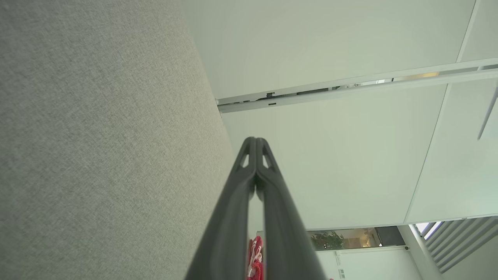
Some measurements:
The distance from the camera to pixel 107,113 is 170 mm.
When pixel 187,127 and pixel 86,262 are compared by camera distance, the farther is pixel 187,127.
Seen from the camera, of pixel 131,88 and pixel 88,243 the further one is pixel 131,88.
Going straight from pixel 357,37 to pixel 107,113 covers 813 mm.
